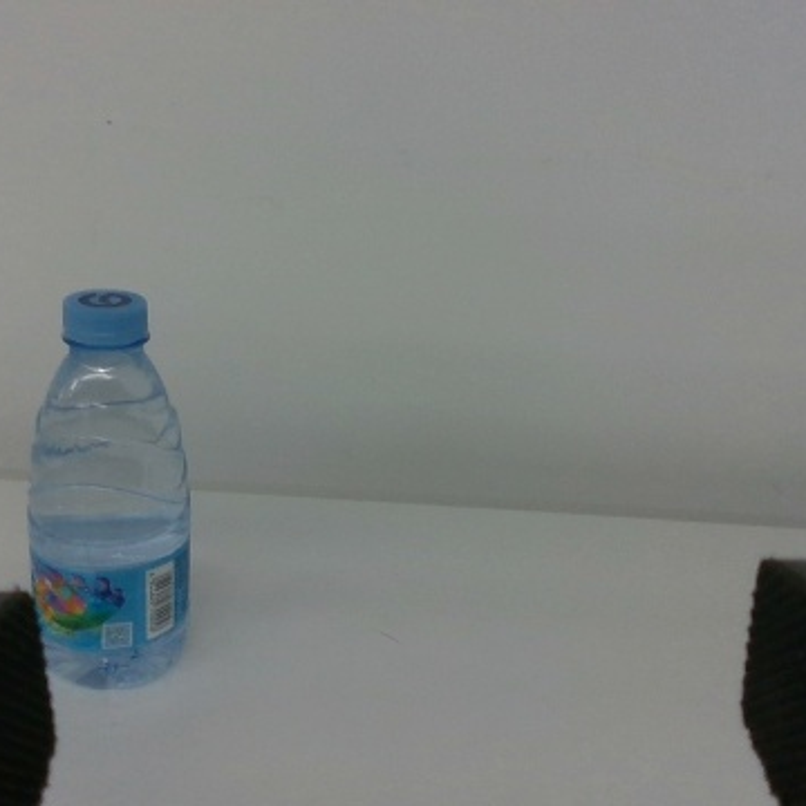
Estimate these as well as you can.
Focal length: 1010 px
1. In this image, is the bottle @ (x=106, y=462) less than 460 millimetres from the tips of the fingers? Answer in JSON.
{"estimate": true}
